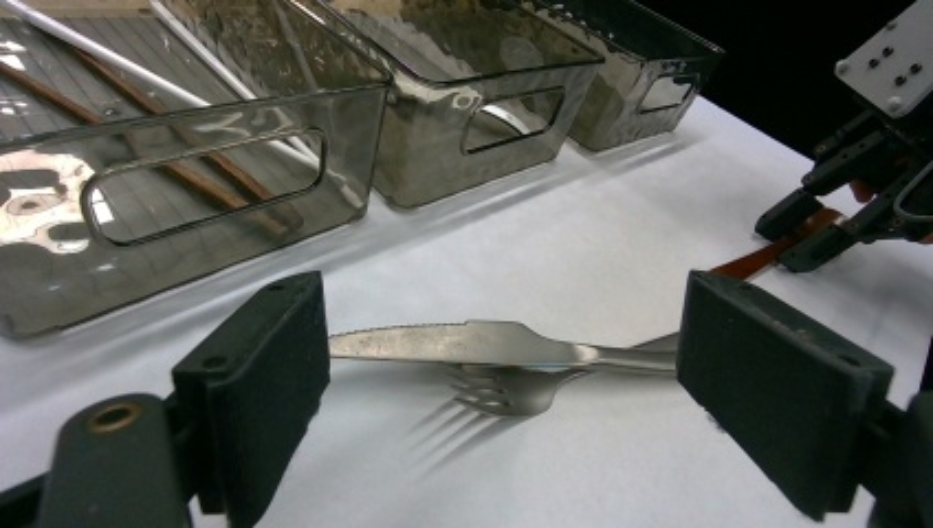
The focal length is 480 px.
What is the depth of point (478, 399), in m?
0.192
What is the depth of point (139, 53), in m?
0.299
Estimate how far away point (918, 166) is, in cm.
27.5
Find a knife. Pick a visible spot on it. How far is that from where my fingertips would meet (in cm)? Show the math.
Where the fingertips would meet: pixel (506, 295), depth ≈ 11.4 cm
Knife: pixel (502, 344), depth ≈ 19.5 cm
Forward = object depth - fingertip depth = 19.5 - 11.4 = 8.1 cm
Right of the fingertips ≈ 0.6 cm
Down from the fingertips ≈ 2.5 cm
Distance = √(forward² + right² + down²) = √(8.1² + 0.6² + 2.5²) = 8.5 cm
